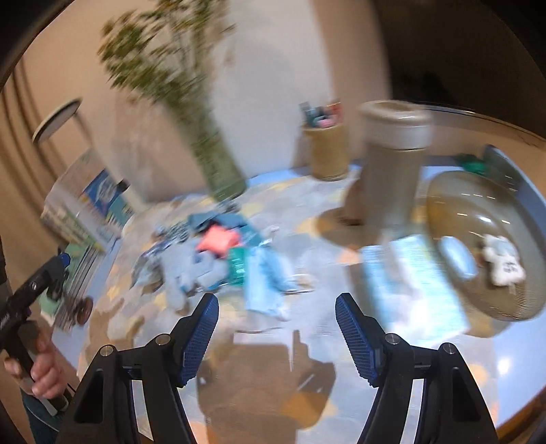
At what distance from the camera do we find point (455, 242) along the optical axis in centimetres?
20.2

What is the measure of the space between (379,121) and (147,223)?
57.1 centimetres

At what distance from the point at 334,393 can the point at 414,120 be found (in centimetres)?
26.7

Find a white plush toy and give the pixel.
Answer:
(503, 260)

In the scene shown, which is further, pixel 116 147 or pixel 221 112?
pixel 116 147

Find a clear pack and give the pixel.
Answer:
(412, 283)

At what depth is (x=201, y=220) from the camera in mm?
336

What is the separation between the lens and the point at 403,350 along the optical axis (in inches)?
2.56

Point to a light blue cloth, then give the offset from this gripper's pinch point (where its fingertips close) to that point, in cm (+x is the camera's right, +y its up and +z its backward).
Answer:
[264,283], offset (-1.4, -1.7, -13.3)

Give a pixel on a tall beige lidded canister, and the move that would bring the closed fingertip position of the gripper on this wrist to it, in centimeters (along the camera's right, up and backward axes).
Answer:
(392,161), offset (10.4, 10.8, -2.8)

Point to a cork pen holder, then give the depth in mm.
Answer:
(327, 150), 361 mm

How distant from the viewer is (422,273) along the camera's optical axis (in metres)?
0.180

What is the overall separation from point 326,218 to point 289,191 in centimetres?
11.3

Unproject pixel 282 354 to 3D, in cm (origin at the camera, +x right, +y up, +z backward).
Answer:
(0.9, -13.2, -22.0)

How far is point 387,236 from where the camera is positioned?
8.84 inches

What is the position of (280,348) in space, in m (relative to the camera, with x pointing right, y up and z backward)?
(0.007, -0.127, -0.226)

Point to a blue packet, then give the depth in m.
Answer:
(455, 254), 0.192 m

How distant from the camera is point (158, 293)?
338 millimetres

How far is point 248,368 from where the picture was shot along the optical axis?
0.714ft

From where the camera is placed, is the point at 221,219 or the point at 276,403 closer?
the point at 276,403

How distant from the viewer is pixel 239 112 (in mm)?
396

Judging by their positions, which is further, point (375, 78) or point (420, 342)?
point (375, 78)

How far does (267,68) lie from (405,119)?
1.100 feet
